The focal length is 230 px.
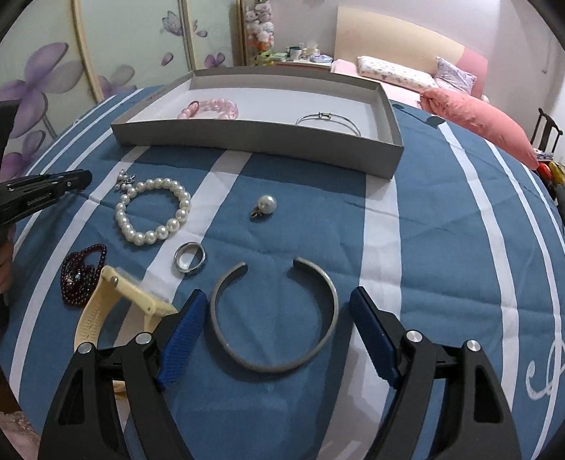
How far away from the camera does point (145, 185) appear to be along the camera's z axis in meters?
0.17

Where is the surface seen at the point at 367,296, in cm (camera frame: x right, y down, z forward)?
(4.1, 3.2, 10.0)

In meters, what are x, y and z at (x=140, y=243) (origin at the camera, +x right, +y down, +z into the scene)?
(-0.099, 0.009, 0.135)

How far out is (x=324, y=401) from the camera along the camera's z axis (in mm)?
86

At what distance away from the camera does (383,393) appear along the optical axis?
86mm

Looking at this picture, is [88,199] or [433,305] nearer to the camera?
[433,305]

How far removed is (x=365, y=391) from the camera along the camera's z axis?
88mm

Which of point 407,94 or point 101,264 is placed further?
point 407,94

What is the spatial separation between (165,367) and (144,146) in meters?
0.25

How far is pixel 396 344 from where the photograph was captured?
0.07m

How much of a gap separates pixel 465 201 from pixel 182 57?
5.389ft

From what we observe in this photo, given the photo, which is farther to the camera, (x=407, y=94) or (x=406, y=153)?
(x=407, y=94)

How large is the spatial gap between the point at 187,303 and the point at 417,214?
169mm

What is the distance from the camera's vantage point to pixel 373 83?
0.27m

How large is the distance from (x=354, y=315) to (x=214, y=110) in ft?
0.92

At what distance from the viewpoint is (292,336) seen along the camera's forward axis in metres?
0.11

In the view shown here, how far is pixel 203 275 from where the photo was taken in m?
0.13
